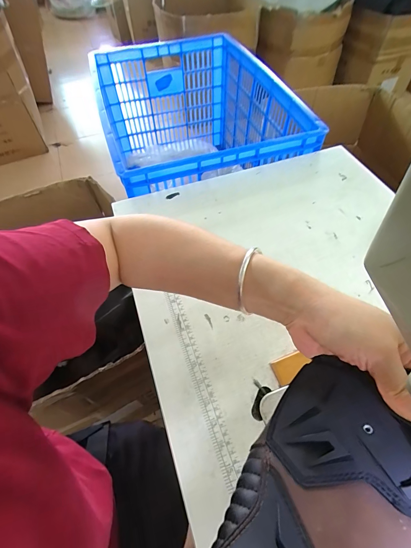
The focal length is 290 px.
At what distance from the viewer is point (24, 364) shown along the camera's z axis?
222mm

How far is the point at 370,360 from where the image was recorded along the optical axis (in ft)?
0.619

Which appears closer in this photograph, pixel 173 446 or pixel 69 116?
pixel 173 446

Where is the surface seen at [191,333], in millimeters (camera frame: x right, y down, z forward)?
(-21, 88, 432)

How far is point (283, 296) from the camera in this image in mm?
235

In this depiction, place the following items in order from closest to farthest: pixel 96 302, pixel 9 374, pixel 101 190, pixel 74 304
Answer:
pixel 9 374
pixel 74 304
pixel 96 302
pixel 101 190

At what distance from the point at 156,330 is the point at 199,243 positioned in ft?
0.658

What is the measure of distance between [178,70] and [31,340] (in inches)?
41.31

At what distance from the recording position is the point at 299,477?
182 millimetres

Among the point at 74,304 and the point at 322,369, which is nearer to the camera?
the point at 322,369

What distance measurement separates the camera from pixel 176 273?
0.288 meters

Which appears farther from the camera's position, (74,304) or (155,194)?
(155,194)

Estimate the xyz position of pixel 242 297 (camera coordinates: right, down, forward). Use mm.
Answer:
(33, 21, 264)

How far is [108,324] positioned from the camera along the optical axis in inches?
42.82

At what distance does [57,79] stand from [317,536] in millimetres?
2830

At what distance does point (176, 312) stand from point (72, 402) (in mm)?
396

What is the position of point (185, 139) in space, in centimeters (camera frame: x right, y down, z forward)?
(-8.4, -55.3, 119.8)

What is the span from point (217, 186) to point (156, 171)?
5.08 inches

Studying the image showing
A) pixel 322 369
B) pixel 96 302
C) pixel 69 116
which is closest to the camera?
pixel 322 369

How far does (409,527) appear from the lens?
0.156m

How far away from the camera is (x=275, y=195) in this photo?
22.92 inches

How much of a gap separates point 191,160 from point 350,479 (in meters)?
0.564

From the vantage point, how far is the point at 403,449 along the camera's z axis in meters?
0.180
